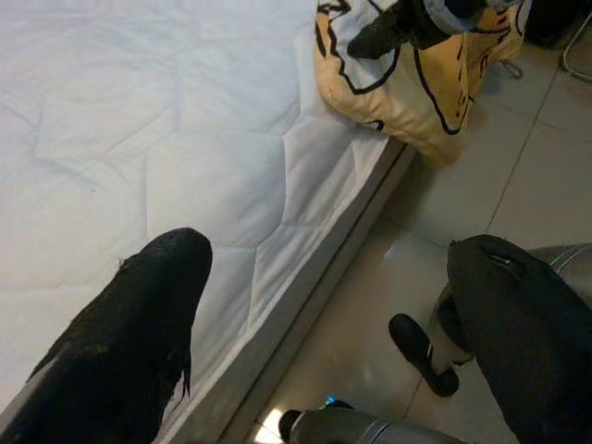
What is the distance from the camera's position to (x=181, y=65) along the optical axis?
0.346m

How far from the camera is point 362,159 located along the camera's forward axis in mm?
411

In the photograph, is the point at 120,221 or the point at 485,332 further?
the point at 120,221

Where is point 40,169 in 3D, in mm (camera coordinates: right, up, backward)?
(-203, 41, -291)

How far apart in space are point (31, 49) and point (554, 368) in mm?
450

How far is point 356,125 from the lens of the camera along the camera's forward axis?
38.9 cm

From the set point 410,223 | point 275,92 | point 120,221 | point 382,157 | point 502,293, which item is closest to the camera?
point 502,293

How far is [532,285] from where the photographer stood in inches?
2.80

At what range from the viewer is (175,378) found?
7.7 centimetres

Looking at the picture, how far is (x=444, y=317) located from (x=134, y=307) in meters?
0.466

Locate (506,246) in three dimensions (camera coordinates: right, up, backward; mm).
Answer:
(46, -5, -83)

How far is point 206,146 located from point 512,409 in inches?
11.29

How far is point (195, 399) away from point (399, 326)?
58.8cm

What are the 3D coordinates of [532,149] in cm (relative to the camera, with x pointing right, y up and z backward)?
(64.7, 20.4, -104.6)

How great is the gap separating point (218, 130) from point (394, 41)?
171mm

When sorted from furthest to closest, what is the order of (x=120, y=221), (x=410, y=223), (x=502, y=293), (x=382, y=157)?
(x=410, y=223) → (x=382, y=157) → (x=120, y=221) → (x=502, y=293)

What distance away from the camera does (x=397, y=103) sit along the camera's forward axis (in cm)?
38.5

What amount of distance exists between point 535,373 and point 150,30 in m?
0.412

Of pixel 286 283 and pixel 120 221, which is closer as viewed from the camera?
pixel 120 221

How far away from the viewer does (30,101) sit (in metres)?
0.321

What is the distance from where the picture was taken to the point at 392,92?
379 mm

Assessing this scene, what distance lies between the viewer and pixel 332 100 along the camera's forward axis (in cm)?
35.5
